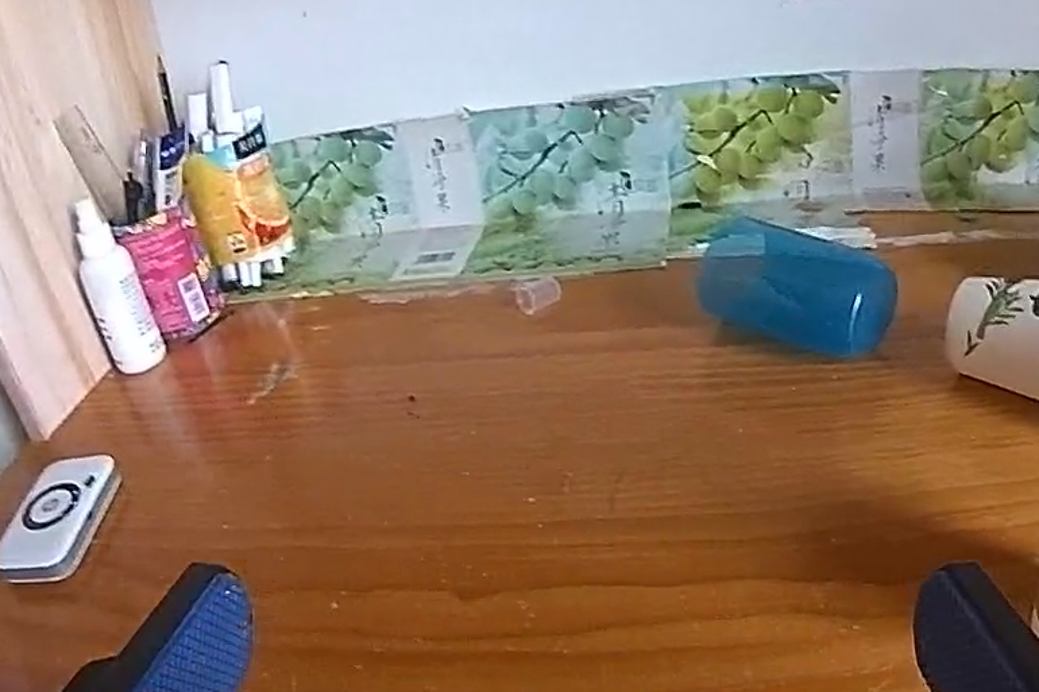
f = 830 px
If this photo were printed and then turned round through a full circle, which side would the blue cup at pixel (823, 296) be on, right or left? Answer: right
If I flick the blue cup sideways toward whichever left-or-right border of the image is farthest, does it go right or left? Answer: left
